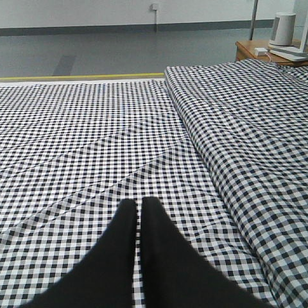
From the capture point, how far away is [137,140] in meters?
1.010

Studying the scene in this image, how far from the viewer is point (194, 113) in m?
1.024

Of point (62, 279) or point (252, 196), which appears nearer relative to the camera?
point (62, 279)

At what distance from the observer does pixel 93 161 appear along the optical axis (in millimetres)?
916

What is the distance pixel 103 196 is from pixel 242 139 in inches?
15.80

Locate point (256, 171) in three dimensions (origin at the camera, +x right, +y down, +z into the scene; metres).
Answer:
(0.229, 0.039, 0.727)

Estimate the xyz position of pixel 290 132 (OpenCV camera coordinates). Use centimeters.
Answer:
(36.7, -6.0, 87.7)

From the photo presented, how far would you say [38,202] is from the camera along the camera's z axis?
764 millimetres

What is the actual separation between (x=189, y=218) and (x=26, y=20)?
15.313 feet

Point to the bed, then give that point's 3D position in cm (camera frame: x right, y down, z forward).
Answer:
[70, 128], at (-29.0, -8.7, 108.4)

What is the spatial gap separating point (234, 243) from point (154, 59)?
312.7cm

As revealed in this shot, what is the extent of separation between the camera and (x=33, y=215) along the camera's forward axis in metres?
0.712

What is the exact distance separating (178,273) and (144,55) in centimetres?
379.8

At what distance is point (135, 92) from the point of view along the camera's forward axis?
1363 millimetres

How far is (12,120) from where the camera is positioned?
1.145 m

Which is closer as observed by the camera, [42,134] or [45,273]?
[45,273]

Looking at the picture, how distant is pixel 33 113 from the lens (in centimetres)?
119.7
